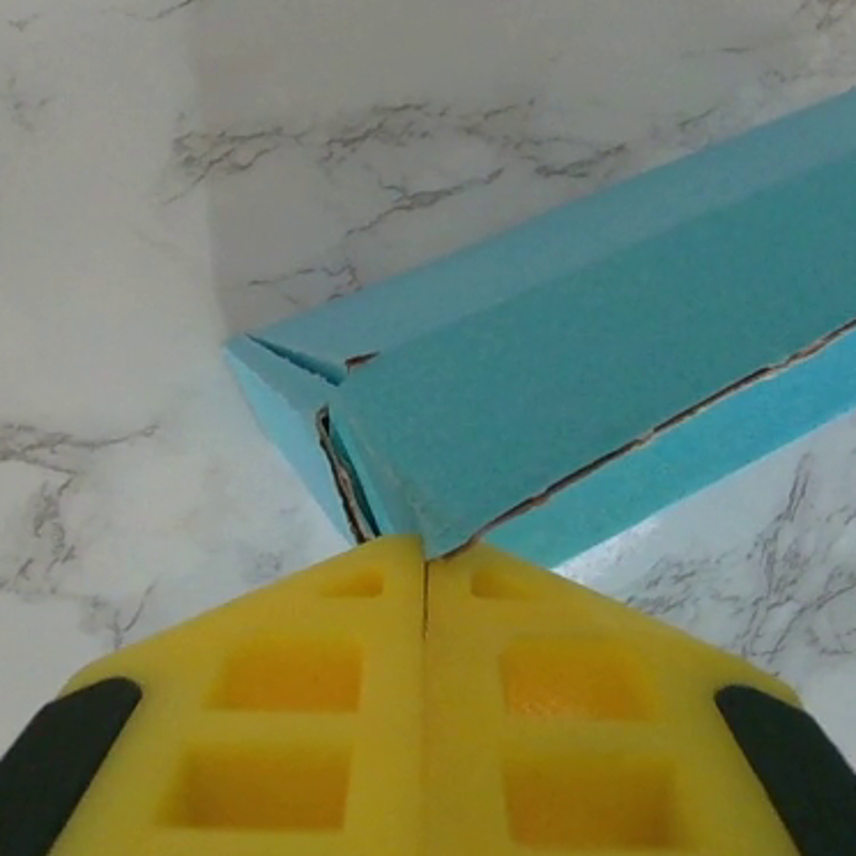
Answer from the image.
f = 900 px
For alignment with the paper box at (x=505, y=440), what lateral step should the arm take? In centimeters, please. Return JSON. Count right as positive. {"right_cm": 0.8}
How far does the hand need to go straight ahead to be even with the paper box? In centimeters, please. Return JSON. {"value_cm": 1.2}
